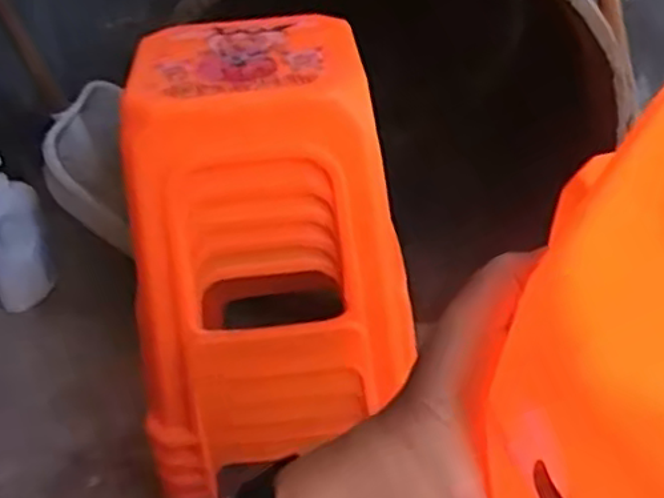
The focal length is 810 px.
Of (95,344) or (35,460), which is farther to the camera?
(95,344)

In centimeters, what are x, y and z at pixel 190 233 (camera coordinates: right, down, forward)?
(-15.5, -1.7, 89.2)

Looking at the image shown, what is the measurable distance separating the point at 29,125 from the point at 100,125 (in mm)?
189

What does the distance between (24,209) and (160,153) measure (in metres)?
0.631

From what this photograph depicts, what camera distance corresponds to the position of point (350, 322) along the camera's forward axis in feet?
3.149

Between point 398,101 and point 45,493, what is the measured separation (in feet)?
3.574

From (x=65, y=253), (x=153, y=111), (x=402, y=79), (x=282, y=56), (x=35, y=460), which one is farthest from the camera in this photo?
(x=402, y=79)

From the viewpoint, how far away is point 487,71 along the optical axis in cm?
170.8

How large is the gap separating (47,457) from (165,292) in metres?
0.492

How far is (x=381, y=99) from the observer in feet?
5.977

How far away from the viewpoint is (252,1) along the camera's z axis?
113.0cm

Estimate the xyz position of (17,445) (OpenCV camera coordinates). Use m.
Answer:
(-0.494, 0.309, 1.279)

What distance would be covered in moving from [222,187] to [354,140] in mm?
151

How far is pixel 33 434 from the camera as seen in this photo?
1294mm

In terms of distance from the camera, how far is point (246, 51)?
0.944 meters

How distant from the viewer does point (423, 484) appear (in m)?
0.339

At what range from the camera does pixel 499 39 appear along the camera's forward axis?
1.625m

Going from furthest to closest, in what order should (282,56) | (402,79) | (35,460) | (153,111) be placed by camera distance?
(402,79)
(35,460)
(282,56)
(153,111)

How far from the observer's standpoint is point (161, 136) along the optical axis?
0.848m

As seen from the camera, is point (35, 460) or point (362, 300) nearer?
point (362, 300)

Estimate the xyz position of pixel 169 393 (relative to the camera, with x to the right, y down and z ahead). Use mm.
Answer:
(-201, 179, 1007)

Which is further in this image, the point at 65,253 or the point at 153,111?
the point at 65,253

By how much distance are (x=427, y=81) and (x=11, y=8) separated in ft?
2.788
